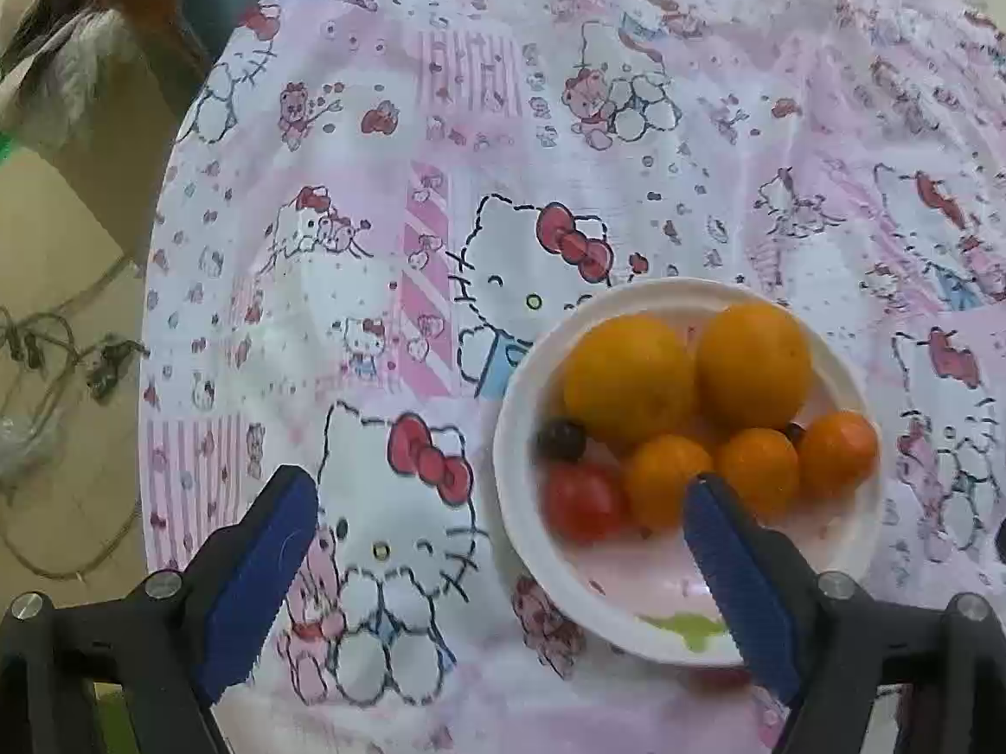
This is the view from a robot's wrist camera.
Working up from the photo's lower edge, would the orange at pixel column 752, row 350 be met sooner than the red tomato at pixel column 583, row 498? -> no
Going left to right through the image, is the orange at pixel column 752, row 350 the first of the orange at pixel column 752, row 350 and the dark round fruit at pixel column 560, row 440 you would count? -> no
